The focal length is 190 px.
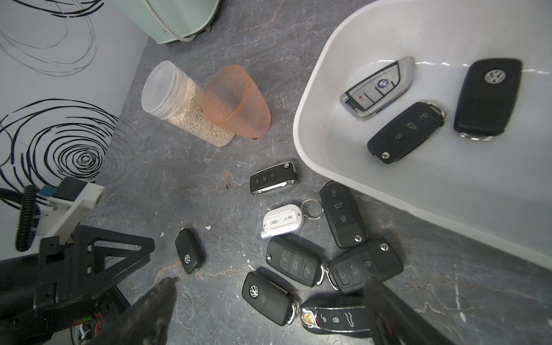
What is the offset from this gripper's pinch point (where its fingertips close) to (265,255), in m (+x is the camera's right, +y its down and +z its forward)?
(-0.006, 0.044, 0.140)

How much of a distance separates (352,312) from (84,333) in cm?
49.3

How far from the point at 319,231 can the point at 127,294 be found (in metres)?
0.395

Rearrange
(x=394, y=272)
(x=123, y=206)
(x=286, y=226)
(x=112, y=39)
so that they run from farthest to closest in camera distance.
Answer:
(x=112, y=39) > (x=123, y=206) > (x=286, y=226) > (x=394, y=272)

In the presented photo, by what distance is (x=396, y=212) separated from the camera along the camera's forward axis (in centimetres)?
19.3

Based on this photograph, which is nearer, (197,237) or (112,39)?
(197,237)

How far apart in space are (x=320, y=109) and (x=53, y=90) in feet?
2.289

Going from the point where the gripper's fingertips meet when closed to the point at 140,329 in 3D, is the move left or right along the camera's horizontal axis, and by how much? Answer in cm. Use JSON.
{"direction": "left", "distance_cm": 4.7}

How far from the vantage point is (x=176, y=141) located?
15.85 inches

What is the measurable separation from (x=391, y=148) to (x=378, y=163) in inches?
0.88

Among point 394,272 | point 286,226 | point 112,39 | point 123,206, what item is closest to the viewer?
point 394,272

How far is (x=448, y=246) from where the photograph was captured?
0.556ft

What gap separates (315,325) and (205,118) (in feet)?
0.860

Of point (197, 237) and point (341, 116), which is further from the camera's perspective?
point (197, 237)

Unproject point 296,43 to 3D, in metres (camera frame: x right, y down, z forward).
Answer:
(0.041, -0.187, 0.303)

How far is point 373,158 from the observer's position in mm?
212

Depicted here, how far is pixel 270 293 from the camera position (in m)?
0.220

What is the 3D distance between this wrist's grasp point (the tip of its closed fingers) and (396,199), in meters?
0.106

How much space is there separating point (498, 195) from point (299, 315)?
21.3 cm

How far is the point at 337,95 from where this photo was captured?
0.772 ft

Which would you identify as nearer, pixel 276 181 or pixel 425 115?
pixel 425 115

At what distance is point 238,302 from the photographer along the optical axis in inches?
10.05

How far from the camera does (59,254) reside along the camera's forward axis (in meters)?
0.204

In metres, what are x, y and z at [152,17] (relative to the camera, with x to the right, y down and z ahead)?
(-0.250, -0.306, 0.408)

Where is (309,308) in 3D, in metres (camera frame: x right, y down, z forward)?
(0.041, 0.133, 0.201)

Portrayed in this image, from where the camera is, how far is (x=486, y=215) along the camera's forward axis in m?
0.160

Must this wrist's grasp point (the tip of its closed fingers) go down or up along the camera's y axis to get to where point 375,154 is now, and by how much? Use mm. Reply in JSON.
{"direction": "up", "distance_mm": 67}
